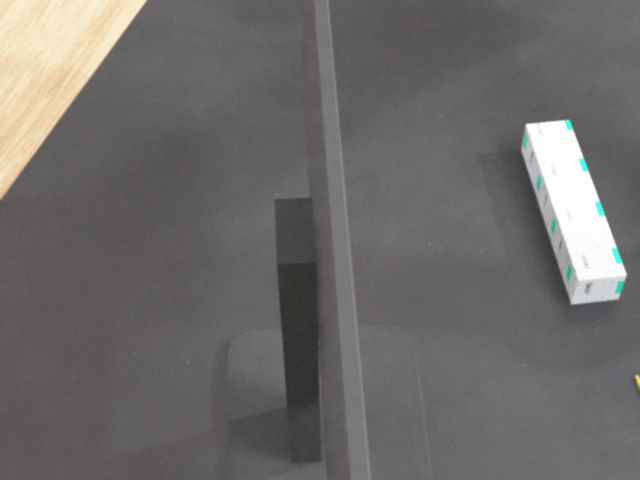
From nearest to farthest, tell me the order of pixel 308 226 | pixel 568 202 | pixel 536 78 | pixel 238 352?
pixel 308 226
pixel 238 352
pixel 568 202
pixel 536 78

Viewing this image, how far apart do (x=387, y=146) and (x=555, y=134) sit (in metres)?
0.17

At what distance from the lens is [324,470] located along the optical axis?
908mm

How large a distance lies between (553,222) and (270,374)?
12.24 inches

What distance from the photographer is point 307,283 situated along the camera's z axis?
720 mm

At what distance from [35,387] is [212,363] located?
0.515 feet

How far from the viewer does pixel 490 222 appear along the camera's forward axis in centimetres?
108.5

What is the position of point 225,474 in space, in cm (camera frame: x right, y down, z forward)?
(-7.9, 19.5, 91.8)

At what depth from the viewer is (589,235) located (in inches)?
40.28

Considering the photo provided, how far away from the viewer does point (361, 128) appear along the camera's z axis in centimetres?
116.9

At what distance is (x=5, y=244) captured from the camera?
107.6 centimetres

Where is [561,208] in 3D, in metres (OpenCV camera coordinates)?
(0.229, -0.030, 1.044)

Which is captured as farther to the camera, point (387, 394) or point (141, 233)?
point (141, 233)

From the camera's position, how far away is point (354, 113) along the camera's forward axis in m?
1.18

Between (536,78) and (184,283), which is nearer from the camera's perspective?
(184,283)

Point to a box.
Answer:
(572, 213)

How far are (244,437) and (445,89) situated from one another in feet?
1.56

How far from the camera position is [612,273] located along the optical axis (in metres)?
0.99
